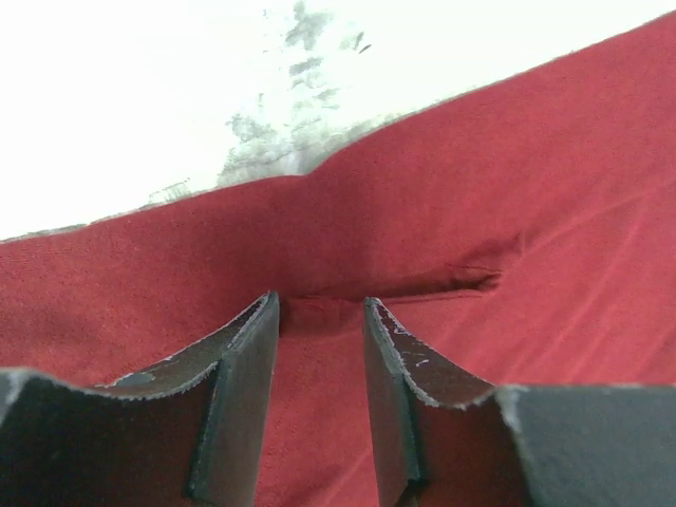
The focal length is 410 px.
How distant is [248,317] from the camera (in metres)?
0.12

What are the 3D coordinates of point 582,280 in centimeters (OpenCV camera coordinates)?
(13.5, 1.3, 22.4)

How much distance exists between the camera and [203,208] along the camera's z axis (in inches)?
5.39

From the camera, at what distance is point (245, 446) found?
9.9cm

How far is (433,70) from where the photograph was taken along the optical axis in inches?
6.19

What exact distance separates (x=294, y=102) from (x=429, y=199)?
0.213ft

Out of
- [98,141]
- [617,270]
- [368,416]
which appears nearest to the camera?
[98,141]

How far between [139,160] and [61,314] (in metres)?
0.06

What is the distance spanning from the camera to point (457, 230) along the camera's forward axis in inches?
7.02

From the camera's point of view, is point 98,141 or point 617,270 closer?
point 98,141

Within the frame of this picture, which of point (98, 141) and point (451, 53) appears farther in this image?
point (451, 53)

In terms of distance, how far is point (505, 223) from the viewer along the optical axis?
0.614 feet

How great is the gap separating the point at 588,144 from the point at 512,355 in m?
0.11

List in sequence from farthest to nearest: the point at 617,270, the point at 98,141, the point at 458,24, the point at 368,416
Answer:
the point at 617,270 > the point at 368,416 > the point at 458,24 > the point at 98,141

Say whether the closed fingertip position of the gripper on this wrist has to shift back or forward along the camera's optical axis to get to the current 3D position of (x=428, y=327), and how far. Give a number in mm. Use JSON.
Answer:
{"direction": "forward", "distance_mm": 40}

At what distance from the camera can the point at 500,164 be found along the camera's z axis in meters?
0.17

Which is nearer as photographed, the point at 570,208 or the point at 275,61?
the point at 275,61

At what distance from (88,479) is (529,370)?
0.24 metres

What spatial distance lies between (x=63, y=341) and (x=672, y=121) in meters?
0.29

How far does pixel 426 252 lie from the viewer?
17.7cm

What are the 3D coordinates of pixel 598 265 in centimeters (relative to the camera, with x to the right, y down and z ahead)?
(14.4, 0.5, 22.5)

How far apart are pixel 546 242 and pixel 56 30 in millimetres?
209

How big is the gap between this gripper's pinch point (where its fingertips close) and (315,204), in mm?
37

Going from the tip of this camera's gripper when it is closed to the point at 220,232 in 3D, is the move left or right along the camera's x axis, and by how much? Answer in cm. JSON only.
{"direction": "left", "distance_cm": 3.4}

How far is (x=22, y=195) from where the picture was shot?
0.12m

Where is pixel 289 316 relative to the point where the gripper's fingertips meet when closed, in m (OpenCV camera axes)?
(-0.012, 0.006, 0.011)

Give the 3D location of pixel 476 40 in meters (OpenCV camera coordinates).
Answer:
(0.055, -0.084, 0.160)
